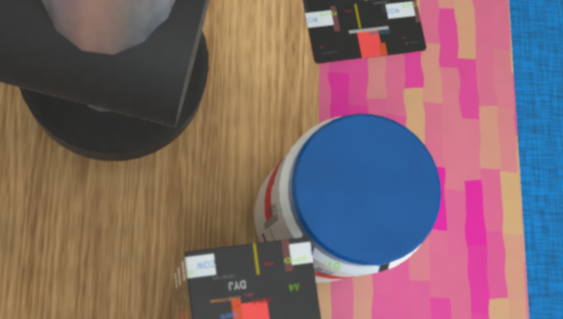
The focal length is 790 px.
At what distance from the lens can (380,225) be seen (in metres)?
0.419

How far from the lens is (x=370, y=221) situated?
16.49 inches

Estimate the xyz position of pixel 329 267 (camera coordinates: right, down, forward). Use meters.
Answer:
(0.026, 0.058, 0.431)

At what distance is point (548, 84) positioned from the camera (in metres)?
1.333

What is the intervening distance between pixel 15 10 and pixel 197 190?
185 mm

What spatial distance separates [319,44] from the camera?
0.573 meters

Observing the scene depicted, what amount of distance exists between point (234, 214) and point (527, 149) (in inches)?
34.64

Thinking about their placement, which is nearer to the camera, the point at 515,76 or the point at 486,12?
the point at 486,12

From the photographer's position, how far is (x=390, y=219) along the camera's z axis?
42.1cm

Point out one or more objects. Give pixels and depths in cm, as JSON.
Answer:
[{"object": "jar", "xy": [352, 196], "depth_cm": 42.0}, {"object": "card", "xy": [363, 23], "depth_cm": 58.2}]

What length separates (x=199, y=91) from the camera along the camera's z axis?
51.8 centimetres

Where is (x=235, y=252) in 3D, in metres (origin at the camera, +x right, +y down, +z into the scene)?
(-0.022, 0.044, 0.374)

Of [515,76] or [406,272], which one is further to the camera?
[515,76]

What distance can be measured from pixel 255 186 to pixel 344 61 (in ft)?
0.374

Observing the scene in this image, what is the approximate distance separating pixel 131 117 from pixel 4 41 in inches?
4.42

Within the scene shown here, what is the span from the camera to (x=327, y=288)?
0.541 m

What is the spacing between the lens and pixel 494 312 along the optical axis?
0.557 metres
